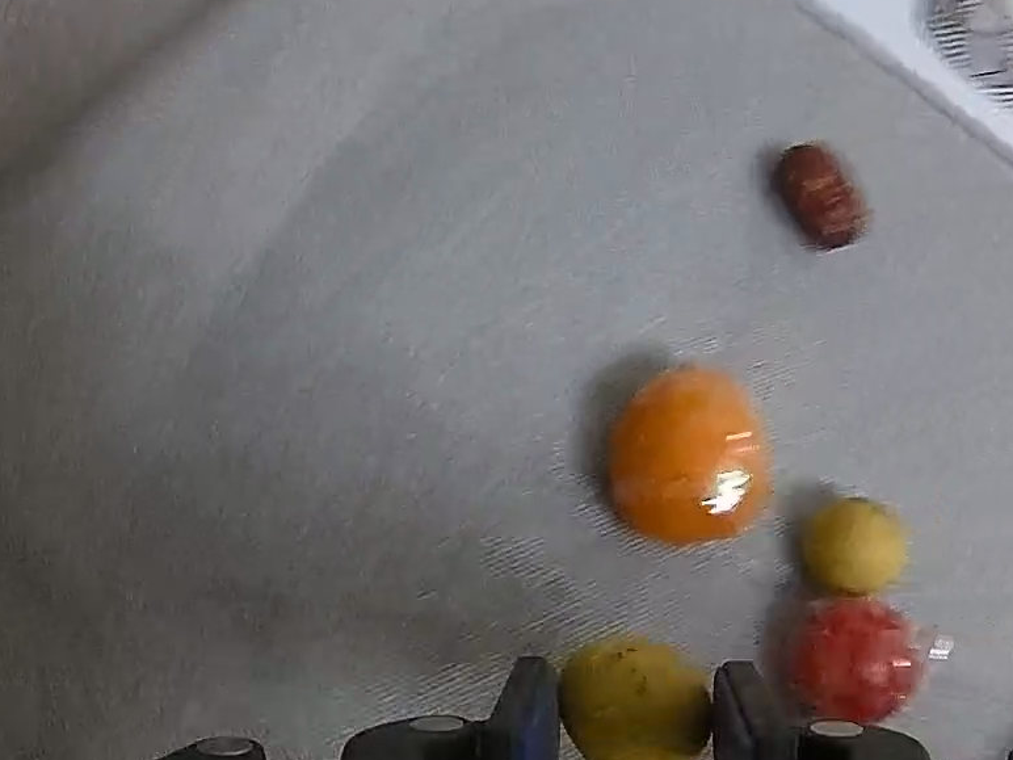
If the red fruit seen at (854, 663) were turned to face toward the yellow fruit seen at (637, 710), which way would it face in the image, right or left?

Left

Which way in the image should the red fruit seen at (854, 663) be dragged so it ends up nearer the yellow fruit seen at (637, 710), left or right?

Left

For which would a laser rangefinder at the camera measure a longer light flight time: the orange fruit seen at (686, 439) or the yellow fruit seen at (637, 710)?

The orange fruit

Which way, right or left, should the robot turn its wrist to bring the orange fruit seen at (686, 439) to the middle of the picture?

Right

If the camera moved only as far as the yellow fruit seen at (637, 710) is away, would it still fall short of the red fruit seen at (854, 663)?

Yes

